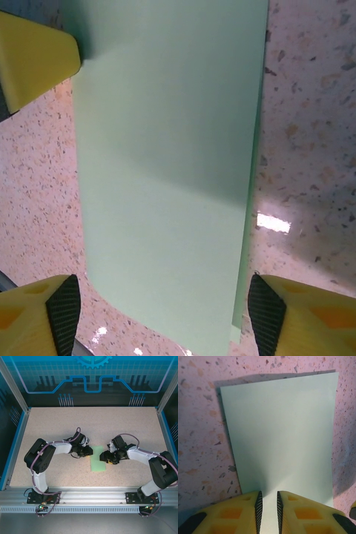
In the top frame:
The straight-line distance between the point at (147, 67) and the speckled bench at (322, 148) is 0.072 m.
The speckled bench at (322, 148) and the point at (147, 67) differ in depth, and the closer of them is the speckled bench at (322, 148).
When the point at (167, 311) and the point at (244, 276) are compared by camera distance, the farther is the point at (167, 311).
Measured from the camera, the farther of the point at (250, 337) and the point at (181, 25) is the point at (250, 337).
The camera is separated from the point at (67, 36) by 0.117 m.
From the point at (67, 36) to the point at (250, 337) it is 0.151 m.
